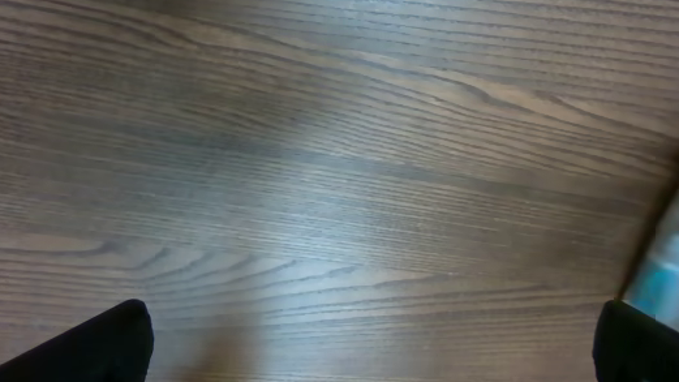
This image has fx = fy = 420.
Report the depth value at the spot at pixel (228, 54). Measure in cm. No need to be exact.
Roughly 26cm
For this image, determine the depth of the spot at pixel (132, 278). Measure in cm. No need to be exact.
Roughly 33cm
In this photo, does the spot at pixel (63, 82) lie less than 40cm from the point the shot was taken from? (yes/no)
Yes
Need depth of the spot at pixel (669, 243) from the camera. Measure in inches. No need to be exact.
Roughly 14in
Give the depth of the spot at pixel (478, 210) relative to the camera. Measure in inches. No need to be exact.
Roughly 13in
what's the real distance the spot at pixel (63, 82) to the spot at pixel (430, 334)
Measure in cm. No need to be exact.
Roughly 34cm
